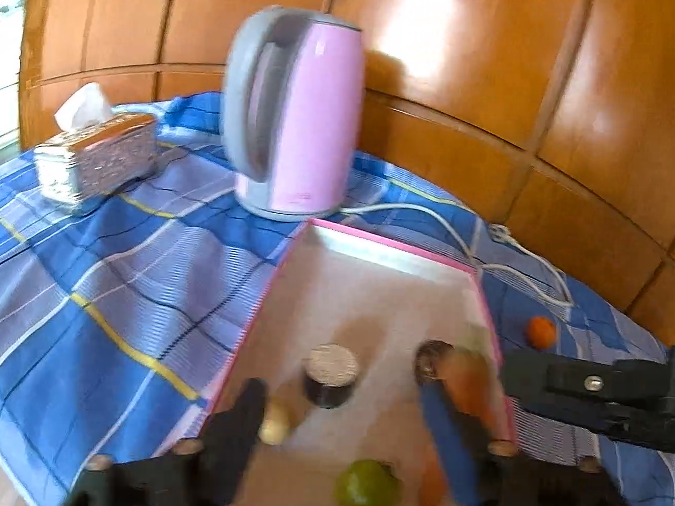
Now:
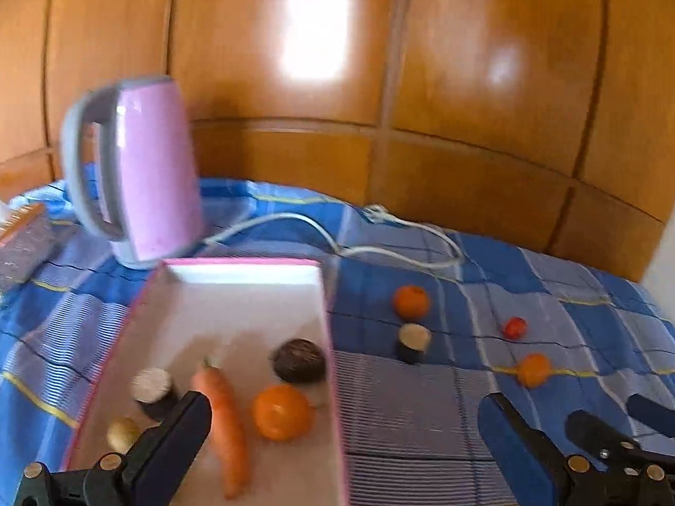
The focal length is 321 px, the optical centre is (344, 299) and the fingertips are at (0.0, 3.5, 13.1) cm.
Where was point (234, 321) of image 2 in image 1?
[379, 305]
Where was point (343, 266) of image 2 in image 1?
[484, 278]
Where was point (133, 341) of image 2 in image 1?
[278, 302]
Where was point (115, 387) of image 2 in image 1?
[257, 353]
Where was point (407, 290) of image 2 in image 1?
[544, 321]
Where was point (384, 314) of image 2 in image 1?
[518, 338]
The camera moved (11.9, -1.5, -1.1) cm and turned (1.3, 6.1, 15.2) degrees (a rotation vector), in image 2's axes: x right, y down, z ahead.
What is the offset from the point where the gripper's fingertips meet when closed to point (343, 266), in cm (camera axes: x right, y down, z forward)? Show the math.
Match in image 1: (484, 278)
Lens distortion: too large to triangulate
Depth by eye ≈ 38.3 cm
Right of the camera = (x − centre x) × depth ÷ focal length = (343 − 344) × 38.3 ÷ 321 = -0.1 cm
Down from the camera = (y − centre y) × depth ÷ focal length = (266 − 299) × 38.3 ÷ 321 = -3.9 cm
Offset = (right, down, depth) − fingertips = (-0.1, -3.9, 38.3) − (0.0, 3.5, 13.1) = (-0.1, -7.4, 25.2) cm
If I closed now, would that point be between the fingertips? no
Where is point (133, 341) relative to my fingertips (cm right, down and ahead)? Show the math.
Match in image 1: (278, 302)
Lens distortion: too large to triangulate
Depth by eye ≈ 24.7 cm
Right of the camera ≈ -19.4 cm
Down from the camera ≈ 3.9 cm
Offset = (right, down, depth) − fingertips = (-19.4, 3.9, 24.7) − (0.0, 3.5, 13.1) = (-19.4, 0.4, 11.6) cm
If I closed now, would that point be between the fingertips? no
